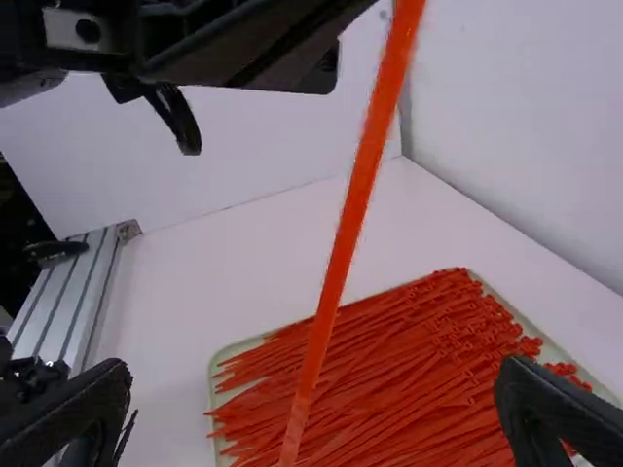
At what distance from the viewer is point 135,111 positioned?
2.259 feet

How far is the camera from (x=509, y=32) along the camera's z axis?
535mm

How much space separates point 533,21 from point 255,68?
1.810ft

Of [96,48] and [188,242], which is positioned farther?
[188,242]

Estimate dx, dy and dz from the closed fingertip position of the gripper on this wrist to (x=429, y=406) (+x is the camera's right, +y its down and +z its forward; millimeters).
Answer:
(114, 131, 278)

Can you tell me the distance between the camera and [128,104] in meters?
0.68

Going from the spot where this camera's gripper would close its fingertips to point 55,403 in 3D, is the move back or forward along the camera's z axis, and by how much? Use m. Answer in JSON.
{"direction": "back", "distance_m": 0.024}

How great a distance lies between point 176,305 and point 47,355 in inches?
6.81

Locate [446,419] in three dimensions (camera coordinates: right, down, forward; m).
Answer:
(0.127, 0.173, 0.360)

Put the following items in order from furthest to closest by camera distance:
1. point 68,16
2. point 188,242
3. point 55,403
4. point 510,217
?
point 188,242, point 510,217, point 68,16, point 55,403

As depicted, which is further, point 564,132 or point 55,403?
point 564,132

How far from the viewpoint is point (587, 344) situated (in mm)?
413

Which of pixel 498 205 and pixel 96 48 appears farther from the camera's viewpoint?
pixel 498 205

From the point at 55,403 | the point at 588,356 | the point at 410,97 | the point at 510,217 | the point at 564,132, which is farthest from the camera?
the point at 410,97

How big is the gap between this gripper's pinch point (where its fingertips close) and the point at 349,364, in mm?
353

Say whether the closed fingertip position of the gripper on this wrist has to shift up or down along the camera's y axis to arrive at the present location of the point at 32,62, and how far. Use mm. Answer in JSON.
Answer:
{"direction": "up", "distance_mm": 78}

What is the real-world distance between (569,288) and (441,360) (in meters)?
0.21

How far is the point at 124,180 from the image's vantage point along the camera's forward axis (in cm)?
74.0

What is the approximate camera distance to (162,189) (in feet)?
2.52

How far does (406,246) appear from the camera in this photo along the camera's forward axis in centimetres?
61.0

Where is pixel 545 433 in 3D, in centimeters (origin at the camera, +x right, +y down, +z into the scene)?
(5.0, 4.2, 8.1)

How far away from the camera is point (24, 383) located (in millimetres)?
428

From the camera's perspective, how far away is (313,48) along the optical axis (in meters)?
0.09

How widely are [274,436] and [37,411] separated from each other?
0.35 metres

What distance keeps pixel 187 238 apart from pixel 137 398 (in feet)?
1.17

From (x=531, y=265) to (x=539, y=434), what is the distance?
1.689 ft

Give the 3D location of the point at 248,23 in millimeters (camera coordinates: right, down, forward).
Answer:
(-13, -45, 79)
